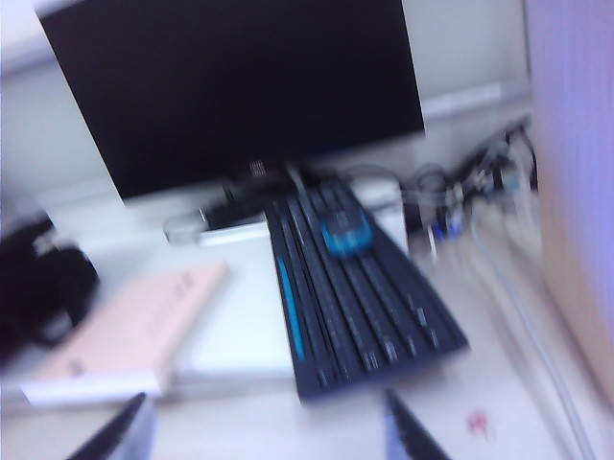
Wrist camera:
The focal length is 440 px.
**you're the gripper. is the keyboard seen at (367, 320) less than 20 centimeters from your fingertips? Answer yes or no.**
no

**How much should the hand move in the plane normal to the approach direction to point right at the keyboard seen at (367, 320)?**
5.4 centimeters to the right, 19.7 centimeters down

